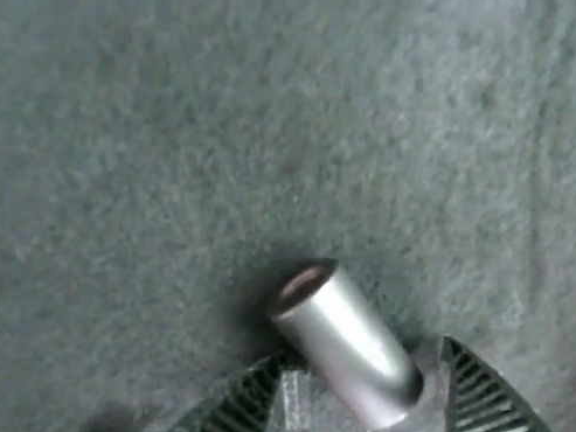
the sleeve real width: 1.9 cm
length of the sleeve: 4.1 cm
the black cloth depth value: 11.3 cm
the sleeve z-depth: 11.4 cm
